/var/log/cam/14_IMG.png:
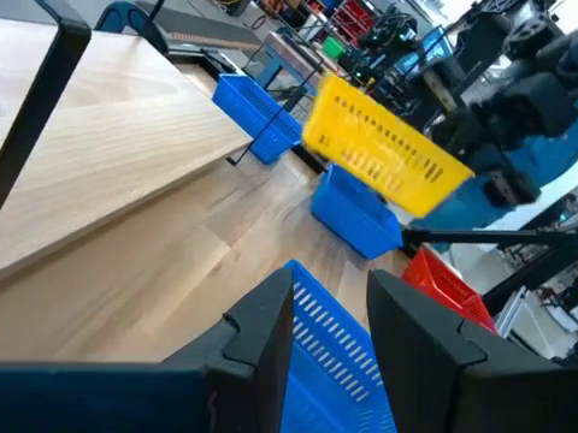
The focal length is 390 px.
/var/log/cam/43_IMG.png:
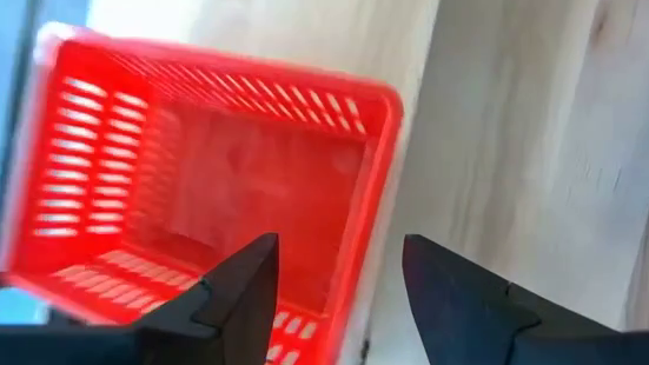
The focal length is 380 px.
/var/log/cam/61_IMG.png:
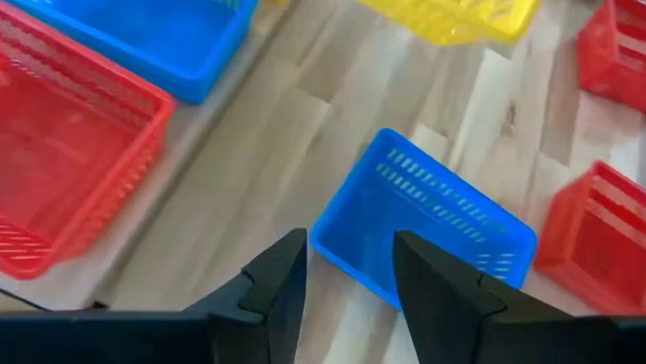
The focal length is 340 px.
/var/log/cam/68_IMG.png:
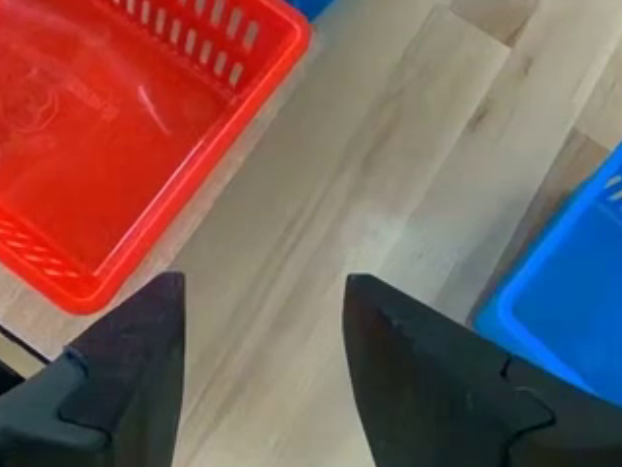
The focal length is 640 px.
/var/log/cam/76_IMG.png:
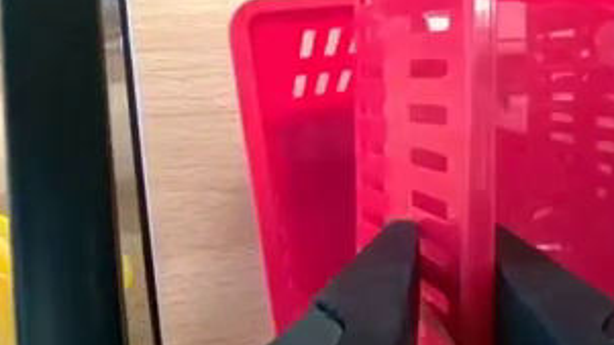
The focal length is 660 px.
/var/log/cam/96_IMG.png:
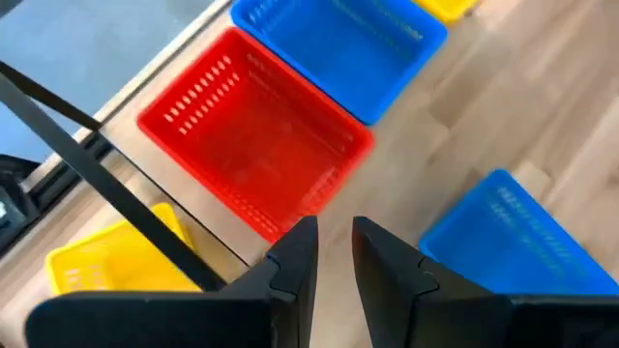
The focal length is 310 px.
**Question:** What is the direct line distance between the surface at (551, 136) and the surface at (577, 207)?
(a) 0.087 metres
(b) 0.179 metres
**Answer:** (a) 0.087 metres

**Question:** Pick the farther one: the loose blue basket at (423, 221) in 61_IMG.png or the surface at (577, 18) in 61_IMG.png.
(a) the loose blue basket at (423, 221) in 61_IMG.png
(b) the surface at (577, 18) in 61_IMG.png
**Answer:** (b) the surface at (577, 18) in 61_IMG.png

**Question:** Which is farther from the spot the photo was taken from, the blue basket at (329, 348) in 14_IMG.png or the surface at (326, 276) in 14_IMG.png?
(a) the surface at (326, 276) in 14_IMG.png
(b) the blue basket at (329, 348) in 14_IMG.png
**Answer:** (a) the surface at (326, 276) in 14_IMG.png

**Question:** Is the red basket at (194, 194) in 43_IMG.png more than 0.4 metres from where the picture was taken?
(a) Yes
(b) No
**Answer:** (b) No

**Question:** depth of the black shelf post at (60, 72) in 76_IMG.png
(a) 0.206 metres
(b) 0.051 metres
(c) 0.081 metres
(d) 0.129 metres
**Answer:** (c) 0.081 metres

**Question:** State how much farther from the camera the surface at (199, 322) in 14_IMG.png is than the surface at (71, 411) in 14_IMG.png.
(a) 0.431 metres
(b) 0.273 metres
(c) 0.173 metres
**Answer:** (b) 0.273 metres

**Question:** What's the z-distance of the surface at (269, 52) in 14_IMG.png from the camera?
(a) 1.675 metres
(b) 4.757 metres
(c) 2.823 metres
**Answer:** (a) 1.675 metres

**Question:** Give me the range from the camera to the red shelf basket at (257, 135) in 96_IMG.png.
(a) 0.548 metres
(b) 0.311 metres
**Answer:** (b) 0.311 metres

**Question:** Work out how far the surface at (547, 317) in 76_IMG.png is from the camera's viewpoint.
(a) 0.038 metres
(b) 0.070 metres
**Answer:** (b) 0.070 metres

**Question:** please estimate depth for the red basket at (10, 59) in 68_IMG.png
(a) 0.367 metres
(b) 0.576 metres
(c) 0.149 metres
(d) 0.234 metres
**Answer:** (d) 0.234 metres

